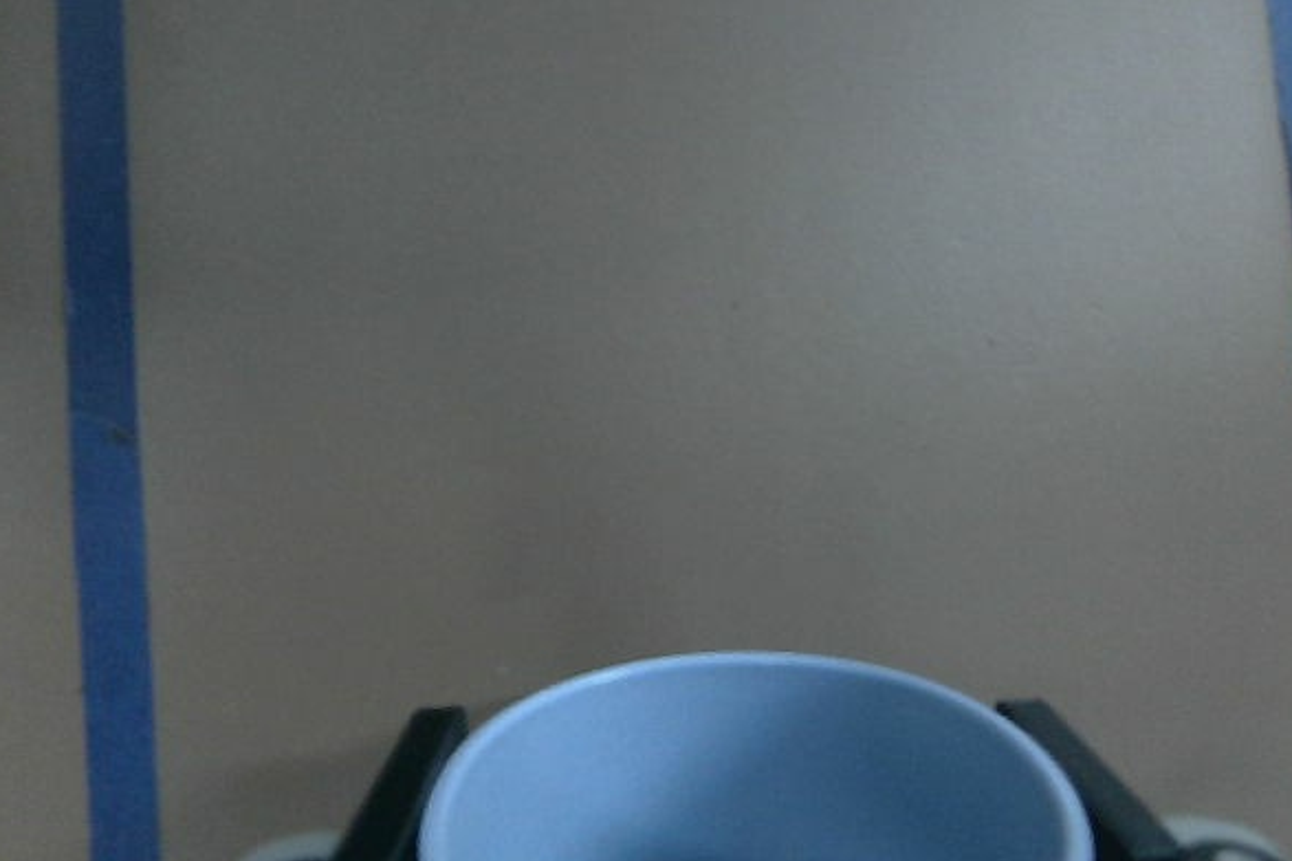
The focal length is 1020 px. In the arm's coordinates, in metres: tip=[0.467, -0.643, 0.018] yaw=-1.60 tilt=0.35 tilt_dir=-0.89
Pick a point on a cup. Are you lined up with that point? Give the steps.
Cup: pixel (692, 774)
Going straight down, the gripper lands at: (723, 737)
Gap right in the picture ≈ -0.006 m
Gap up in the picture ≈ -0.005 m
Picture right, in the arm's axes = (cos(yaw), sin(yaw)) = (cos(-1.60), sin(-1.60)) = (-0.029, -1.000)
Picture up, in the arm's axes = (-sin(yaw), cos(yaw)) = (1.000, -0.029)
Move = gap right × picture right + gap up × picture up = -0.006 × (-0.029, -1.000) + (-0.005) × (1.000, -0.029) = (-0.005, 0.006) m
Goal = tip + move = (0.467, -0.643) + (-0.005, 0.006) = (0.462, -0.637) m
Length of the move = √((-0.005)² + 0.006²) = 0.008 m
Lined up (within 0.02 m)? 0.008 < 0.02, so yes
